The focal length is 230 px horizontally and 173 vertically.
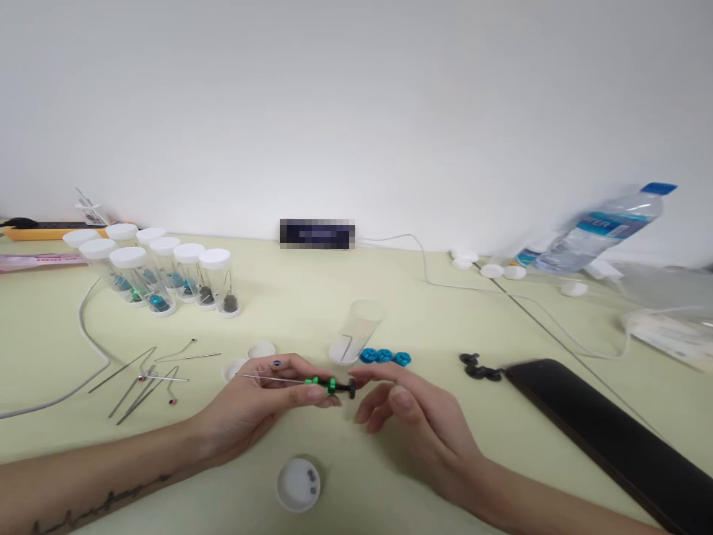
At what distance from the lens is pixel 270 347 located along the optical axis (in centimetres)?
27.4

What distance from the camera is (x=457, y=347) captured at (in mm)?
360

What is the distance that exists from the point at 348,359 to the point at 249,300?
0.172 meters

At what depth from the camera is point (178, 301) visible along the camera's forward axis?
0.295 metres

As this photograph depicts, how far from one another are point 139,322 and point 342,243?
15.36 inches

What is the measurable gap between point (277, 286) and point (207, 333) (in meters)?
0.135

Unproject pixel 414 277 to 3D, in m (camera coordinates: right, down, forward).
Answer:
(0.101, 0.024, 0.480)

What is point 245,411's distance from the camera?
167mm

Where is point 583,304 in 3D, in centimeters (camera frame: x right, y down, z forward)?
(38.0, 8.6, 52.3)

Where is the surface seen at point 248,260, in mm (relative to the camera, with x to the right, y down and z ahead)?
(-200, -18, 406)

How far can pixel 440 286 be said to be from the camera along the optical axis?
47.7 centimetres

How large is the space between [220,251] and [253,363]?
158mm

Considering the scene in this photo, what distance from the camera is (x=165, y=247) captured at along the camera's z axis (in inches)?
9.01

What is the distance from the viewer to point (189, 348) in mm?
248

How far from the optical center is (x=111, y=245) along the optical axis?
0.683 ft

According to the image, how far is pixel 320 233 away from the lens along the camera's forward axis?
19.43 inches

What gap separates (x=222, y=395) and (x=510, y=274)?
0.554 m
